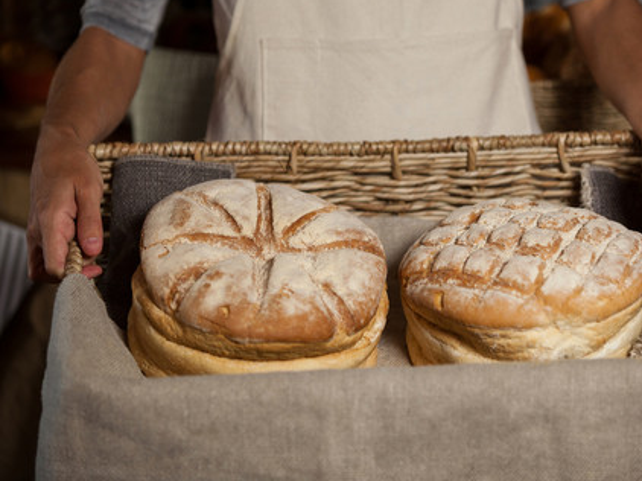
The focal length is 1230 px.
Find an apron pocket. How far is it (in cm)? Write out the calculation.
Location: (394, 87)
Edges: (263, 90), (525, 84)
Apparent span = √((525 − 263)² + (90 − 84)²) = 262 px
Physical span ≈ 31.0 cm
Depth = focal length × physical span / apparent span = 1230 × 31.0 / 262 = 145.5 cm
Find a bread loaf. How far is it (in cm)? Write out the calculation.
Location: (256, 283)
Edges: (134, 283), (384, 283)
Apparent span = 384 − 134 = 250 px
Physical span ≈ 20.9 cm
Depth = focal length × physical span / apparent span = 1230 × 20.9 / 250 = 102.8 cm
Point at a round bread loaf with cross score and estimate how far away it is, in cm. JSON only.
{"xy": [527, 285], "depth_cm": 104.1}
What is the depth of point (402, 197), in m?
1.270
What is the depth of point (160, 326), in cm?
102.6
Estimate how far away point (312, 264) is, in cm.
105.5
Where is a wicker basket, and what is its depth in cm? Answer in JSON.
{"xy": [409, 168], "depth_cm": 125.9}
